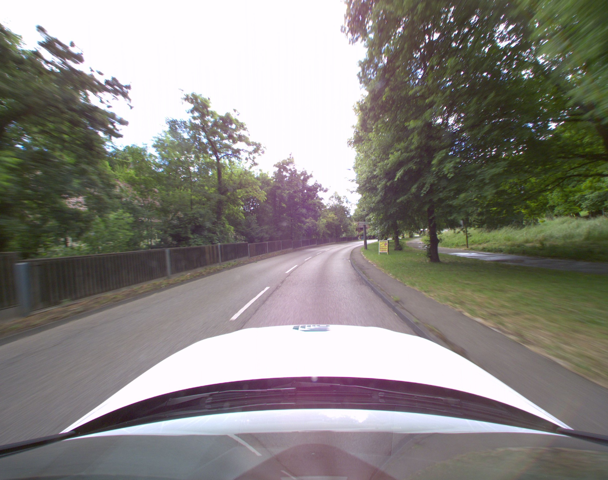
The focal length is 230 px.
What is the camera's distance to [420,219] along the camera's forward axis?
512 inches

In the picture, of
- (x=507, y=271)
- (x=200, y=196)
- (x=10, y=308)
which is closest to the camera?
(x=10, y=308)

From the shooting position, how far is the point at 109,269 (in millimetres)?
6039

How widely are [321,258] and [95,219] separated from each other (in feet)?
43.2

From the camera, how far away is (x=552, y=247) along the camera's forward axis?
12.6 metres

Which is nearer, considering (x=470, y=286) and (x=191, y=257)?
(x=470, y=286)

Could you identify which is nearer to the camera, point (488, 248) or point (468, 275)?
point (468, 275)

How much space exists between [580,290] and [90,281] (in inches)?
438

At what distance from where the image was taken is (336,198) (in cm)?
5452

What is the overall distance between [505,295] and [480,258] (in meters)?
10.8

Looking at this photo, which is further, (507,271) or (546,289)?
(507,271)

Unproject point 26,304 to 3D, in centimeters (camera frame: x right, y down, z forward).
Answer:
(-533, 122, 430)

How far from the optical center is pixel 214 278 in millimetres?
9313

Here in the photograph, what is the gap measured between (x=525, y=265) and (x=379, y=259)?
6.27m

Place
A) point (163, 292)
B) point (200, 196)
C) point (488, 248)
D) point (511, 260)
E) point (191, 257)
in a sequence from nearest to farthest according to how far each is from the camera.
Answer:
point (163, 292) → point (191, 257) → point (511, 260) → point (200, 196) → point (488, 248)

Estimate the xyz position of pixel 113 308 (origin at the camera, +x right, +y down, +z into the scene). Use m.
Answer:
(-4.62, 1.64, 5.39)

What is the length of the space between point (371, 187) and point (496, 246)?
11696 mm

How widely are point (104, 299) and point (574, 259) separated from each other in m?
17.9

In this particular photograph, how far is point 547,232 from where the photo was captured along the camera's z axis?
18817 mm

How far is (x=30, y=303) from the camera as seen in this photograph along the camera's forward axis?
4.35 m

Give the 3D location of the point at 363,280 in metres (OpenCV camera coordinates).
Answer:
(2.01, 1.52, 8.25)

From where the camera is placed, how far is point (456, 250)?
18.8 m

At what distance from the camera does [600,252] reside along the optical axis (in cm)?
1055
